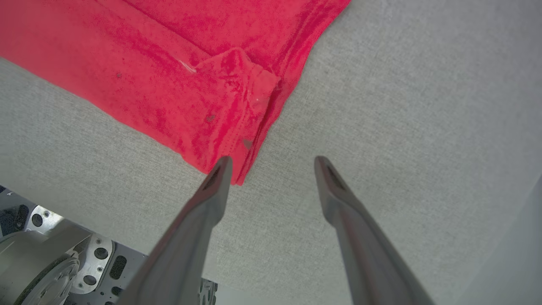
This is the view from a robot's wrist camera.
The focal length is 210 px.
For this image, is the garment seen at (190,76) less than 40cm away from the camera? yes
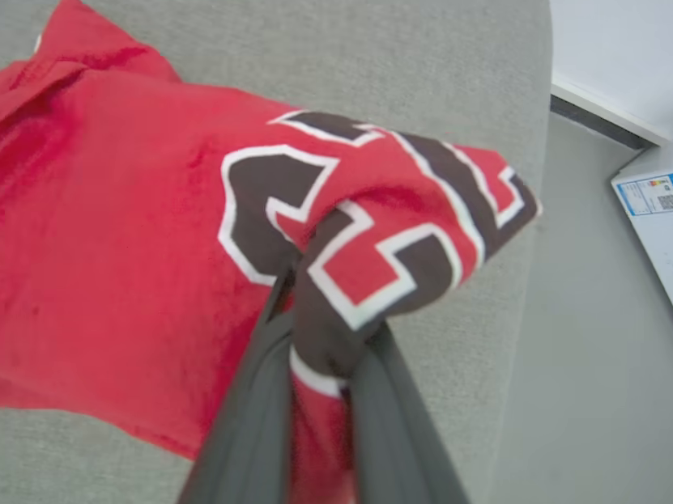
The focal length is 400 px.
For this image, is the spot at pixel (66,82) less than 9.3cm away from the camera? no
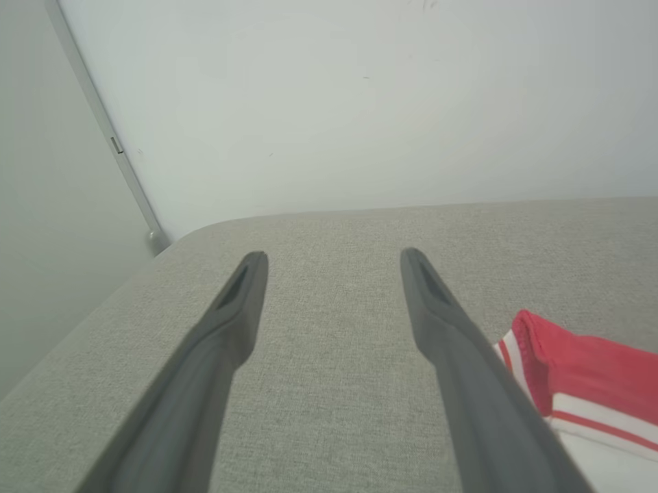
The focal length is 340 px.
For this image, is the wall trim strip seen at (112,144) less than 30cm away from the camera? no
